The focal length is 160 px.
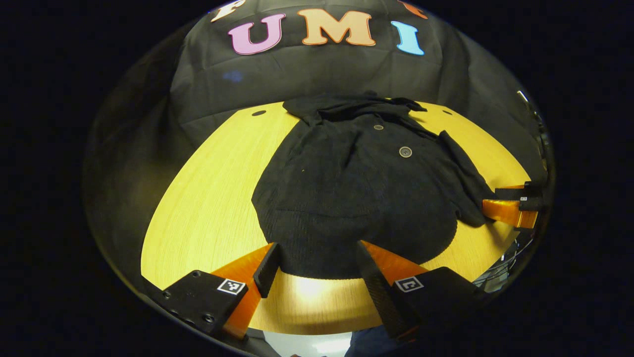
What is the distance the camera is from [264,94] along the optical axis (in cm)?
60.9

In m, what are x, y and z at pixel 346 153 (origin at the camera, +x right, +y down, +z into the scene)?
(0.041, -0.042, 0.211)

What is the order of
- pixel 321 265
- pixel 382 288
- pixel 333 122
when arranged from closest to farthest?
pixel 382 288, pixel 321 265, pixel 333 122

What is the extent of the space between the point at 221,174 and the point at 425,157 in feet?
1.045

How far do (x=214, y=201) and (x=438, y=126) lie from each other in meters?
0.534

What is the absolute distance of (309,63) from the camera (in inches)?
20.07

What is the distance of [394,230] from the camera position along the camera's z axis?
12.9 cm

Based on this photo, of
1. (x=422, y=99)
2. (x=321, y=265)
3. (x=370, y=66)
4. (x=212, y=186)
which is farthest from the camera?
(x=422, y=99)

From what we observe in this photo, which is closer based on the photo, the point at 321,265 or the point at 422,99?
the point at 321,265

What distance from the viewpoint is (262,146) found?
27.3 centimetres

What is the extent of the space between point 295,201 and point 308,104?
0.940 feet

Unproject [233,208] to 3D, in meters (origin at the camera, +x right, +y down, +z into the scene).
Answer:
(-0.104, 0.040, 0.171)

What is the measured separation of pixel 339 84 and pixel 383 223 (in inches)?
27.75

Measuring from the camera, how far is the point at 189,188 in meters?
0.205

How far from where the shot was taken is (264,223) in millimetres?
151

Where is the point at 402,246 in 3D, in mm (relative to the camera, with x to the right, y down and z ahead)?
(79, 70, 118)

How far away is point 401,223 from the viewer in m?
0.131

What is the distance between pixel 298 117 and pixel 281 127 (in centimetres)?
6.7

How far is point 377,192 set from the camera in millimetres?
162

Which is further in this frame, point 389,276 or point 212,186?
point 212,186

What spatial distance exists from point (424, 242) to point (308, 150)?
0.666ft

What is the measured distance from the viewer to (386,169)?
185 mm

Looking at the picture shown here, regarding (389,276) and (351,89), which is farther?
(351,89)
